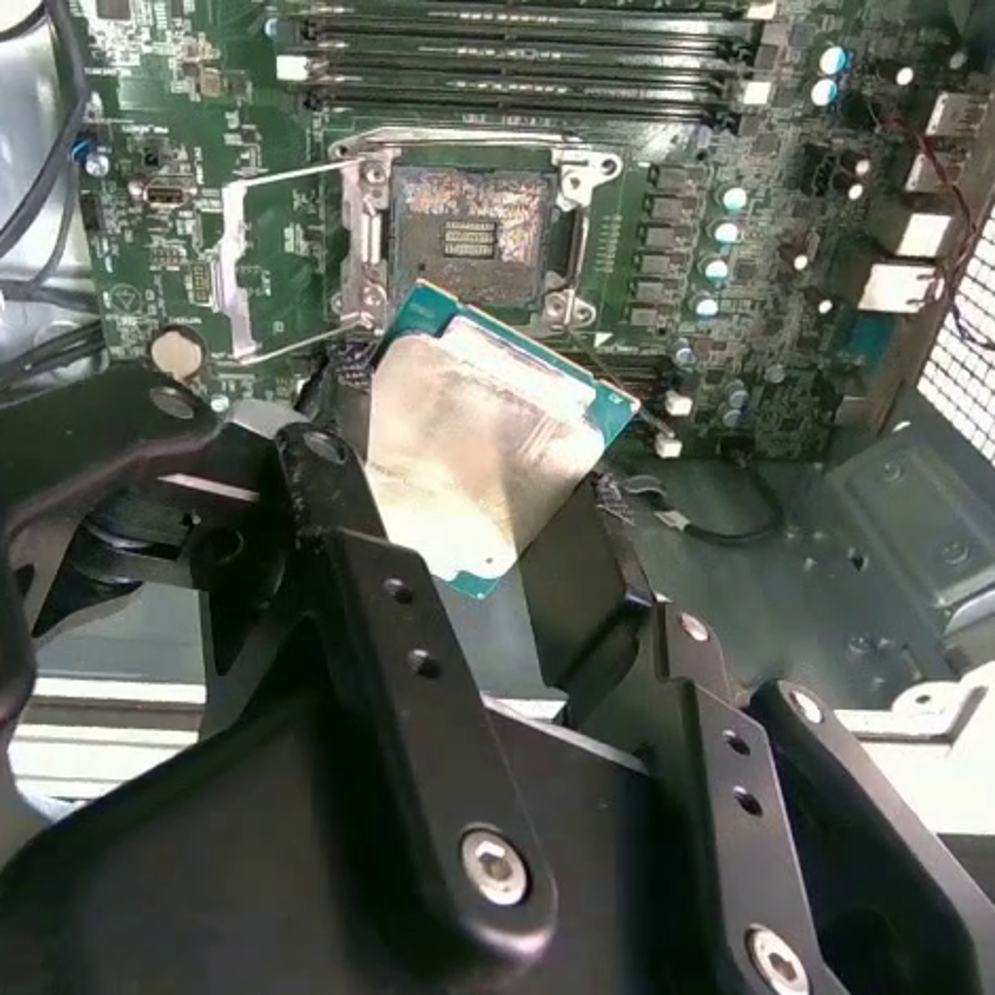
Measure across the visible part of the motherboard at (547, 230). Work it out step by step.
True size ≈ 30.2 cm
Endpoints: (87, 230), (955, 230)
Size in the image = 955 - 87 = 868 px
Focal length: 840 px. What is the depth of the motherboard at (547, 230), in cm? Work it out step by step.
Depth = focal length × true size / size in the image = 840 × 30.2 / 868 = 29.2 cm
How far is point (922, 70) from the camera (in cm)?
27.1
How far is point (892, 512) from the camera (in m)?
0.280
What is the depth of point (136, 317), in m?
0.331
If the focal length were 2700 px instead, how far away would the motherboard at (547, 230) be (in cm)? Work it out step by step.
Depth = focal length × true size / size in the image = 2700 × 30.2 / 868 = 93.9 cm
